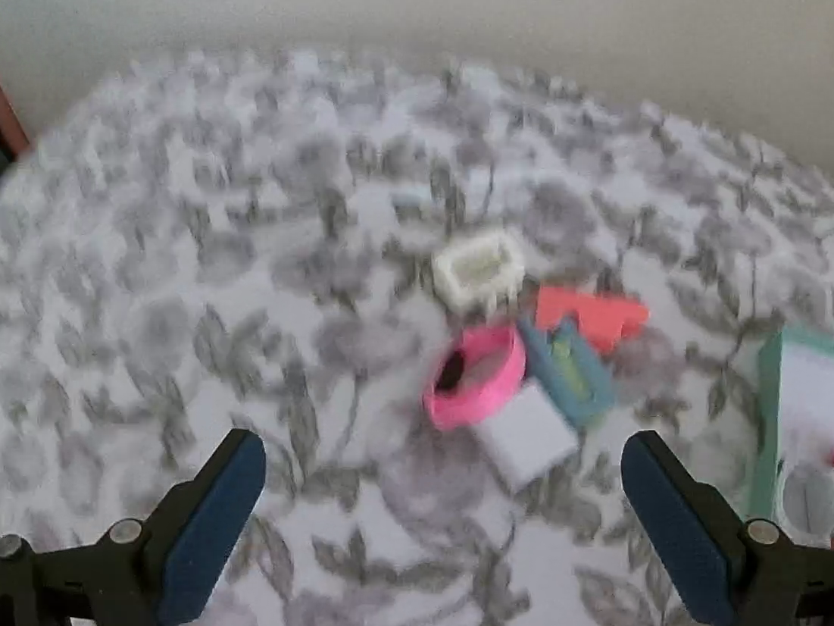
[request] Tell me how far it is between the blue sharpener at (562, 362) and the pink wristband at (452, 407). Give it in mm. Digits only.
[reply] 68
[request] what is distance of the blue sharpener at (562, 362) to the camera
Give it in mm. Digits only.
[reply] 249
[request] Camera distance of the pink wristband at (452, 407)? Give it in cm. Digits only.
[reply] 22.7
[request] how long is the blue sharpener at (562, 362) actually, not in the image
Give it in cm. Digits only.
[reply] 6.3
